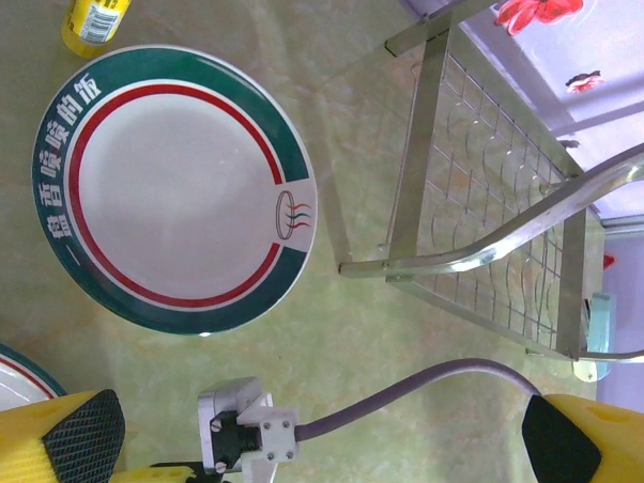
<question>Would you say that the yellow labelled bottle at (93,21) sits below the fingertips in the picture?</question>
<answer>No.</answer>
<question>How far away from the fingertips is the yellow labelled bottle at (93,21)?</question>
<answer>The fingertips are 9.9 inches from the yellow labelled bottle at (93,21).</answer>
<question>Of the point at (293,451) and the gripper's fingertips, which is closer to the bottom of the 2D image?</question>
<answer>The point at (293,451) is nearer the bottom of the 2D image than the gripper's fingertips.</answer>
